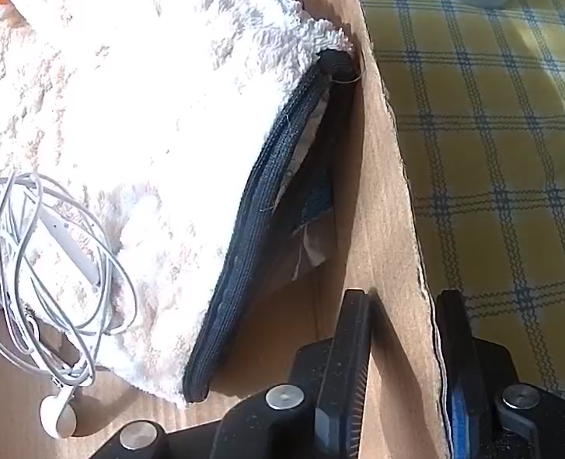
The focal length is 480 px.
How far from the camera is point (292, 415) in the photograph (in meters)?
0.076

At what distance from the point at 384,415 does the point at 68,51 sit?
161mm

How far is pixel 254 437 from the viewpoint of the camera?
0.232 feet

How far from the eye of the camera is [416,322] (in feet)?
0.289

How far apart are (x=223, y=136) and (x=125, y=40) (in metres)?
0.050

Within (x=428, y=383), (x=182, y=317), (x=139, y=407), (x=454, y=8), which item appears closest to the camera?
(x=428, y=383)

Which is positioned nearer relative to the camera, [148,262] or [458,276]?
[148,262]

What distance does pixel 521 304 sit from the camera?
17.8cm

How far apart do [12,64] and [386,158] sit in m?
0.175

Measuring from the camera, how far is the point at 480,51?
243 millimetres

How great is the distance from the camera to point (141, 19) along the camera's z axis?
0.434 ft

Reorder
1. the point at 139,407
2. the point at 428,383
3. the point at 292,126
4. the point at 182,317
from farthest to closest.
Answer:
1. the point at 139,407
2. the point at 182,317
3. the point at 292,126
4. the point at 428,383

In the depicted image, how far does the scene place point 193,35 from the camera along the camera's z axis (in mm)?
125

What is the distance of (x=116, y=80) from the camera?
0.151 meters

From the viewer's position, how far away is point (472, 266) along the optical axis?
0.187m

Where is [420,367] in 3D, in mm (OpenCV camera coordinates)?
(25, 27, 86)

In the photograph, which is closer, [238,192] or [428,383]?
[428,383]

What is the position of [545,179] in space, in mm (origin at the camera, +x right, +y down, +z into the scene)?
(124, -23, 204)

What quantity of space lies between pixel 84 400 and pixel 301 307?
0.094 m

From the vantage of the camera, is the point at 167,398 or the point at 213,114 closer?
the point at 213,114

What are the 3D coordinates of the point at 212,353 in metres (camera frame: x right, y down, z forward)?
(-0.023, 0.038, 0.145)

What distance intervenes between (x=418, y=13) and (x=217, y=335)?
21.9cm

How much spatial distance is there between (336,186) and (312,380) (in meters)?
0.079
